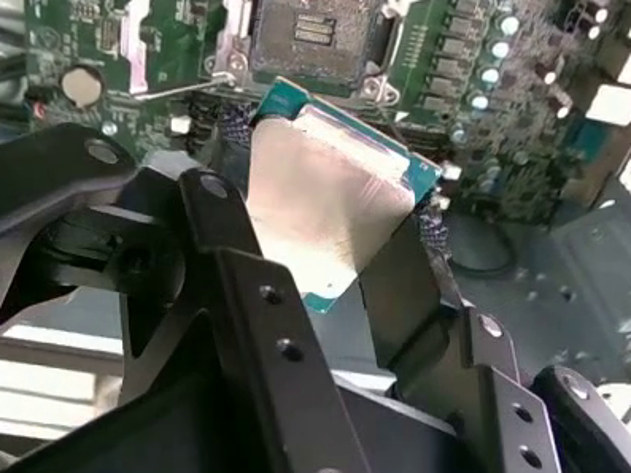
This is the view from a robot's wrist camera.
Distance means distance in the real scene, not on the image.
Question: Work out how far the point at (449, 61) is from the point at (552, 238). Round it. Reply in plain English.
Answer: In the real scene, the point at (449, 61) and the point at (552, 238) are separated by 10 cm, point to point.

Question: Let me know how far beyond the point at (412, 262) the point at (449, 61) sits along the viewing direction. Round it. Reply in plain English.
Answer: The point at (449, 61) is more remote from the camera than the point at (412, 262) by 18 cm.

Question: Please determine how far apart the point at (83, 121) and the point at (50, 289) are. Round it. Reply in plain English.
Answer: The Euclidean distance from the point at (83, 121) to the point at (50, 289) measures 26 cm.

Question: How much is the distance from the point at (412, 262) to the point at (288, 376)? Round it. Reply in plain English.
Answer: The estimated distance from the point at (288, 376) to the point at (412, 262) is 8 cm.

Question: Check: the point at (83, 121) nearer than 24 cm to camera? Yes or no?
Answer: no

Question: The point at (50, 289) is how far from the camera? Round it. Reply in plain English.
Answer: From the viewpoint of this photo, the point at (50, 289) is 10 cm away.

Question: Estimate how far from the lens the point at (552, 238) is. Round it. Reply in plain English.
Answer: The camera is separated from the point at (552, 238) by 33 cm.

